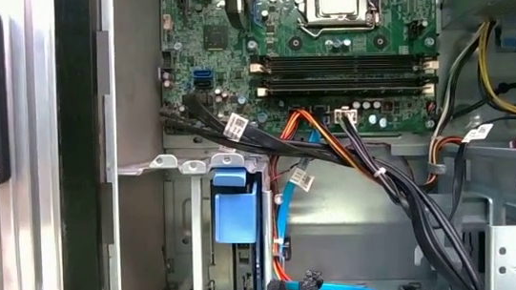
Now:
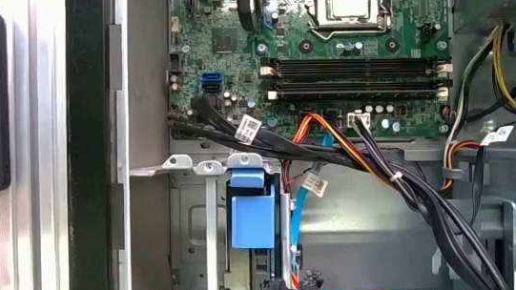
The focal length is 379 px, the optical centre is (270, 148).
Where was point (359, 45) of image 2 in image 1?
[347, 42]
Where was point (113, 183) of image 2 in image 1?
[103, 182]
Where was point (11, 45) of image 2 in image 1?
[8, 41]
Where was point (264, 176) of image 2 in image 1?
[246, 175]
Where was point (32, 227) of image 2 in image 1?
[33, 219]
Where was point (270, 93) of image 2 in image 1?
[259, 90]
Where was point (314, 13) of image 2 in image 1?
[303, 10]
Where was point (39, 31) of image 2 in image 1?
[35, 27]
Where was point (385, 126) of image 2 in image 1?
[372, 122]
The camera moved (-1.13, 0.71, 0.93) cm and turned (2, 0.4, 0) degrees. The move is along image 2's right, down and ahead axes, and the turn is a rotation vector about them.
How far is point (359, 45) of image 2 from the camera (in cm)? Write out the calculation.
Match in image 1: (347, 42)
Lens distortion: small
Without the rotation = (347, 42) rotated by (-2, -0.4, 0) degrees = (344, 56)
Disparity in x = 344 - 359 = -15 px
Pixels from centre = 344 - 270 = 74 px
Depth = (focal length · move right - pixels from centre · move ahead) / disparity = (379 · (-1.13) - 74 · 0.93) / (-15) = (-428.27 - 68.82) / (-15) = -497.09 / (-15) = 33.1 cm
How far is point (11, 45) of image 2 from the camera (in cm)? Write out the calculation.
Match in image 1: (8, 41)
Lens distortion: small
Without the rotation = (8, 41) rotated by (-2, -0.4, 0) degrees = (7, 55)
Disparity in y = 55 - 45 = 10 px
Pixels from centre = 55 - 148 = -93 px
Depth = (focal length · move down - pixels from centre · move ahead) / disparity = (379 · 0.71 - (-93) · 0.93) / 10 = (269.09 - (-86.49)) / 10 = 355.58 / 10 = 35.6 cm
